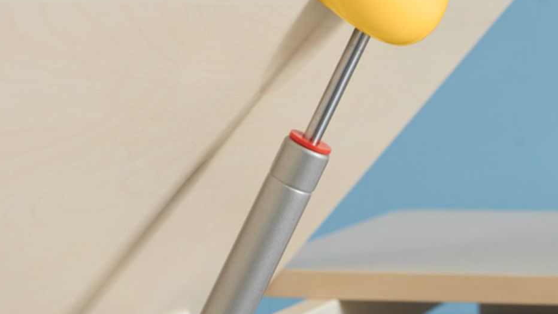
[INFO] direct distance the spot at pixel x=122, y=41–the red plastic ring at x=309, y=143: 4.5 in
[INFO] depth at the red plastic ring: 27.6 in
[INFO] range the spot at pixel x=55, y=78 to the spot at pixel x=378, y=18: 5.5 in
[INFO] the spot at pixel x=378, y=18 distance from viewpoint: 26.3 in
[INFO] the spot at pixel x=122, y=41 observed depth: 24.4 in
